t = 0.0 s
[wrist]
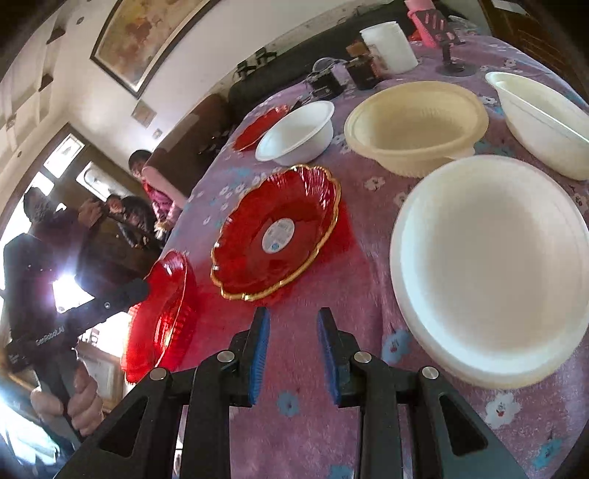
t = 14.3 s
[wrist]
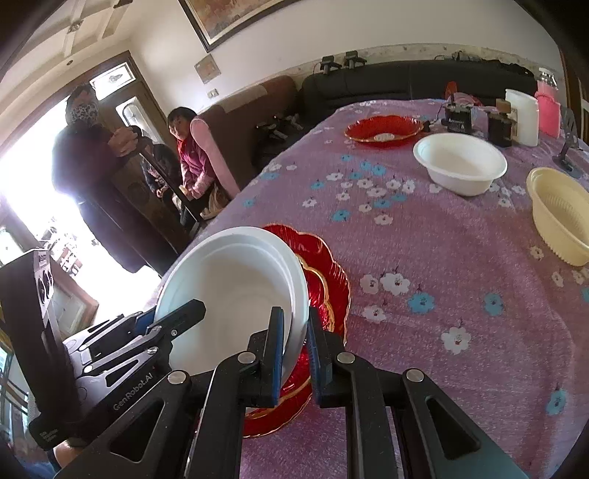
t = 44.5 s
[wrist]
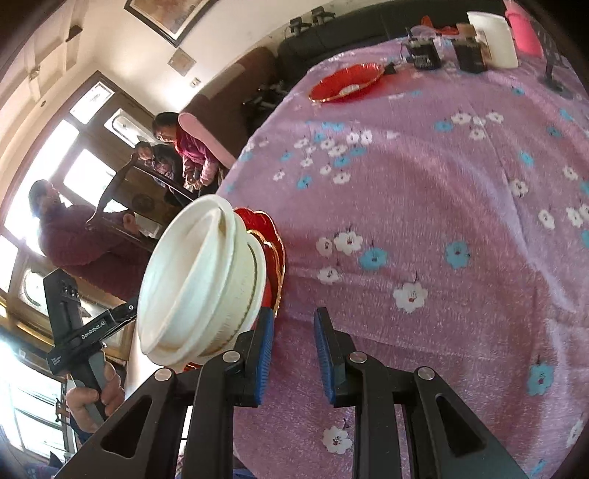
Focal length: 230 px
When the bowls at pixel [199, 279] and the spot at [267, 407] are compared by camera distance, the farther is the spot at [267, 407].
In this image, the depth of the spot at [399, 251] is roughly 16.8 centimetres.
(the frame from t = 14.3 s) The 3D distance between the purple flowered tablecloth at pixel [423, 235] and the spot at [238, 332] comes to 20.2 centimetres.
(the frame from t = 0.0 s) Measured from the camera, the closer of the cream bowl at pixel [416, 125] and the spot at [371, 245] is the spot at [371, 245].
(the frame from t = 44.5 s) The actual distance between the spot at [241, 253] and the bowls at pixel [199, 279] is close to 3.5 centimetres.
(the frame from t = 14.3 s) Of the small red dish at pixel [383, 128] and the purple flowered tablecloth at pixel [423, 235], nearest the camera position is the purple flowered tablecloth.
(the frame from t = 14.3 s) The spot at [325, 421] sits 12.9 centimetres from the camera.
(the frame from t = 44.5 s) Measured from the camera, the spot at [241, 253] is 14.9 centimetres away.
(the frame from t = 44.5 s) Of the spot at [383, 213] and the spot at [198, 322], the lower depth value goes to the spot at [198, 322].
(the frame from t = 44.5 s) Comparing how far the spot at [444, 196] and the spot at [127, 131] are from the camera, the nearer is the spot at [444, 196].
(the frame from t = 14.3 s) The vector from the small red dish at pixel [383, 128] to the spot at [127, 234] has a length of 89.3 centimetres.
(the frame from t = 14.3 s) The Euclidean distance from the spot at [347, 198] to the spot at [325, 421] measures 26.1 centimetres.
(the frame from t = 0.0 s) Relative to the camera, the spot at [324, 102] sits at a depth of 27.1 centimetres.
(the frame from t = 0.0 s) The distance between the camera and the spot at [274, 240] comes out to 25.1 centimetres.
